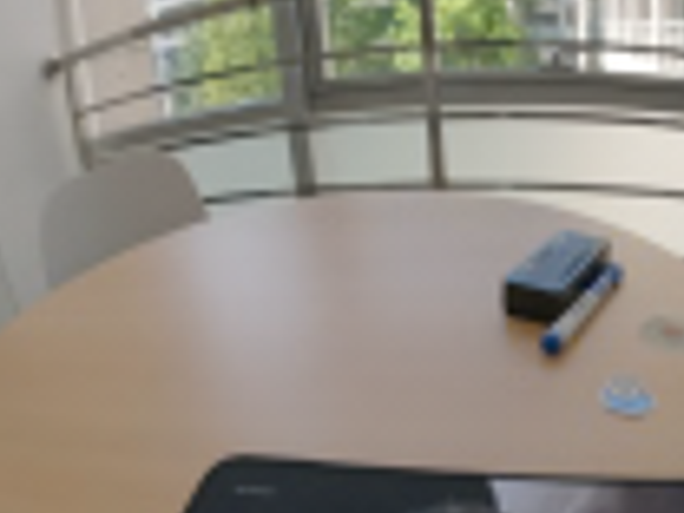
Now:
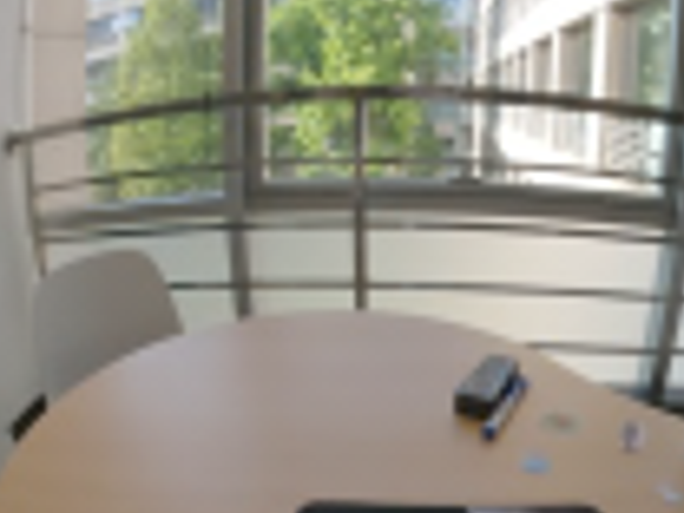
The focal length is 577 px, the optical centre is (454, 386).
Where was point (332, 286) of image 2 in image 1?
[407, 187]
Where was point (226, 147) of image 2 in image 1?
[280, 44]
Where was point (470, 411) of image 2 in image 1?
[526, 310]
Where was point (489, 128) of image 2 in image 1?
[578, 7]
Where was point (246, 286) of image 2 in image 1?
[312, 189]
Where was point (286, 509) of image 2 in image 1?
[199, 465]
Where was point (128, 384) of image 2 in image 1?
[89, 294]
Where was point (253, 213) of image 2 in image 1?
[316, 113]
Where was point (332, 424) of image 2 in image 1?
[314, 331]
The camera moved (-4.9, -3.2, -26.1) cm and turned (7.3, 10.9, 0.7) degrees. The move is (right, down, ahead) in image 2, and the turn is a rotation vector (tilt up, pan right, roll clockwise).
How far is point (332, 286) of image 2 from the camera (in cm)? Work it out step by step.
Match in image 1: (407, 187)
Lens distortion: too large to triangulate
Depth ~ 190.6 cm
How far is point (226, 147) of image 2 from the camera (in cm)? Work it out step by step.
Match in image 1: (280, 44)
Lens distortion: too large to triangulate
Depth ~ 169.1 cm
